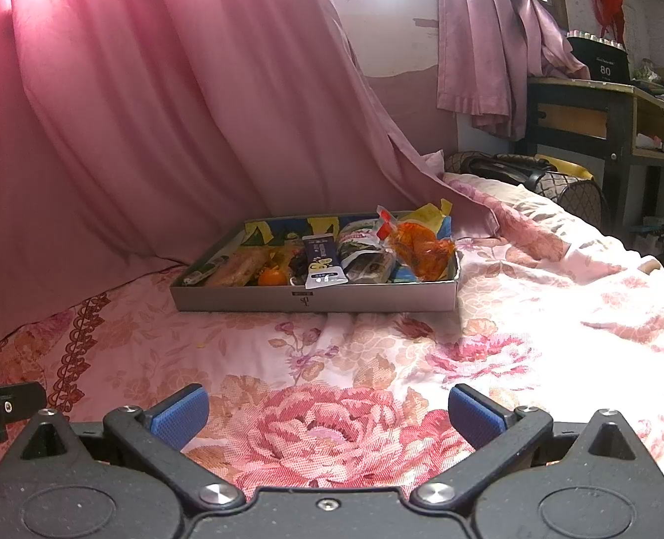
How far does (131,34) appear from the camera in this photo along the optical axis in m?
0.48

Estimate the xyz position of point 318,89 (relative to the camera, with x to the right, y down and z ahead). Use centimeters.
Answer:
(-2.2, -30.8, 58.4)

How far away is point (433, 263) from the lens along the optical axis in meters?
0.42

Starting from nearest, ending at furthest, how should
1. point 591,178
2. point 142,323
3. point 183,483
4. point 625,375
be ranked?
1. point 183,483
2. point 625,375
3. point 142,323
4. point 591,178

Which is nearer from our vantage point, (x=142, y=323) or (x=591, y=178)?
(x=142, y=323)

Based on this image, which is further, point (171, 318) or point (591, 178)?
point (591, 178)

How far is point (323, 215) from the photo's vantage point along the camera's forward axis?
64.2cm

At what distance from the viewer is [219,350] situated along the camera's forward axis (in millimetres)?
377

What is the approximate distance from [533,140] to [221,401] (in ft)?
3.19

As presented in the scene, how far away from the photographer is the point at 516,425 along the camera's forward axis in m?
0.08

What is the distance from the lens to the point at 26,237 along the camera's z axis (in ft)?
1.65

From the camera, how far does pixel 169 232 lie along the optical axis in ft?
2.00

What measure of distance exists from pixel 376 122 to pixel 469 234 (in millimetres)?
234

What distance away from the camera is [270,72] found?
0.55m

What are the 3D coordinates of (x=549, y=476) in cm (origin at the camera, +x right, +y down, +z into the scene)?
(4.1, 3.8, 5.3)

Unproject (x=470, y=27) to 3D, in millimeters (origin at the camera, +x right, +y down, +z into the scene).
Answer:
(323, -580, 697)

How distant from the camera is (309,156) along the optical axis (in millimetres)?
627

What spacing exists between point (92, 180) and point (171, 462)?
63.0 cm

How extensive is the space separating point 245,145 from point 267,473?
496mm

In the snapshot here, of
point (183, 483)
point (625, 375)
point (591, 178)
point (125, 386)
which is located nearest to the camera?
point (183, 483)

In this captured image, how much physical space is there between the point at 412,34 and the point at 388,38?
6.6 cm

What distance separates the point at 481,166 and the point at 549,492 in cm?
77.2

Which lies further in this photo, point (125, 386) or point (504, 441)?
point (125, 386)
